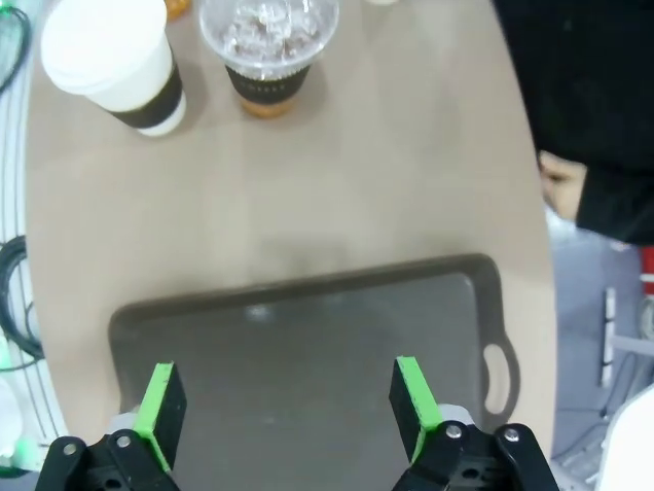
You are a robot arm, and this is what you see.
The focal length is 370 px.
From the lens, the spot at pixel (387, 457) is about 13 in away.
From the lens, the spot at pixel (479, 71) is about 14 in away.
From the lens, the spot at pixel (485, 380) is about 13 in away.
From the lens, the spot at pixel (428, 308) is about 14 in away.
From the lens, the spot at pixel (517, 120) is about 14 in away.
From the lens, the spot at pixel (193, 423) is about 13 in away.
